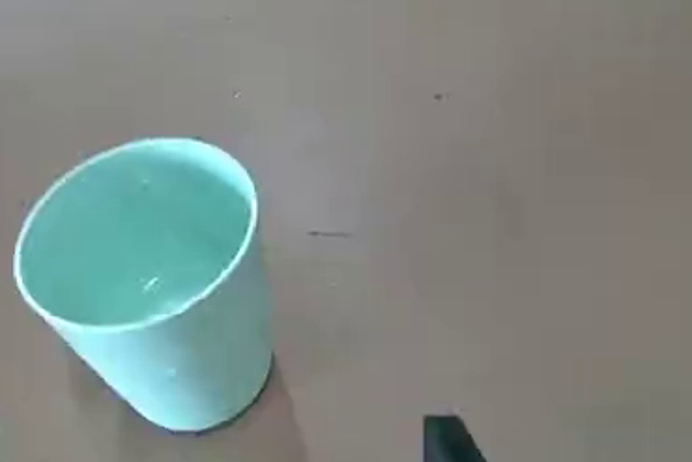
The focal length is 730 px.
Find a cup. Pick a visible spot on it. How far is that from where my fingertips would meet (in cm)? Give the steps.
Where the fingertips would meet: at (217, 421), depth ≈ 15.6 cm
Cup: at (135, 257), depth ≈ 27.6 cm
Ahead = object depth - fingertip depth = 27.6 - 15.6 = 12.0 cm
Right of the fingertips ≈ -3.7 cm
Down from the fingertips ≈ -2.1 cm
Straight-line distance = sqrt(ahead^2 + right^2 + down^2) = sqrt(12.0^2 + (-3.7)^2 + (-2.1)^2) = 12.7 cm
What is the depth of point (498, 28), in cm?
39.3
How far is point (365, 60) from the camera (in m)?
0.40
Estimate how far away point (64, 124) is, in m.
0.41
